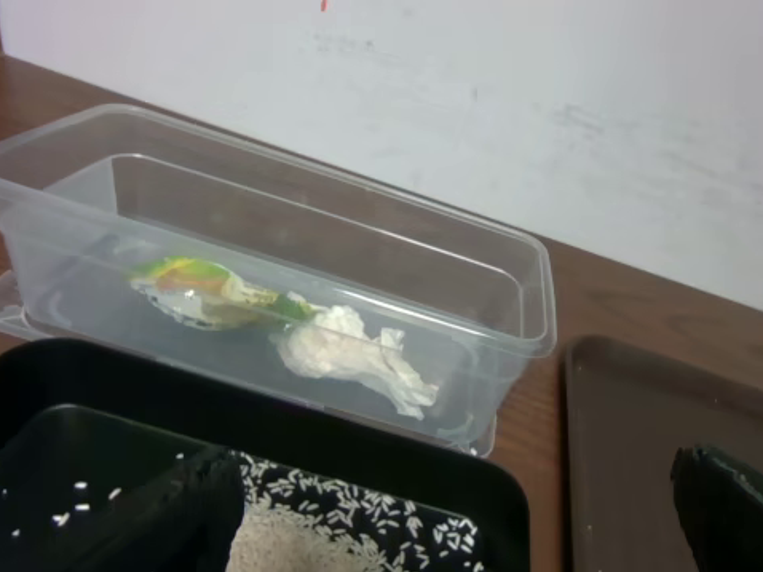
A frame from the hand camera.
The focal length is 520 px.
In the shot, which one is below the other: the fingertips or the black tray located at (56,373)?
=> the fingertips
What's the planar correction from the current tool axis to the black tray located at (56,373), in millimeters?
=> 203 millimeters to the left, 82 millimeters down
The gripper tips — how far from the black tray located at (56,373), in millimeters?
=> 262 millimeters
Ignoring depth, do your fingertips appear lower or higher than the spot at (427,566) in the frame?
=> higher
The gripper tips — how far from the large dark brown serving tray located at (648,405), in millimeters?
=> 370 millimeters
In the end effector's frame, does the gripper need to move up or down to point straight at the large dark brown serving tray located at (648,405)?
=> down
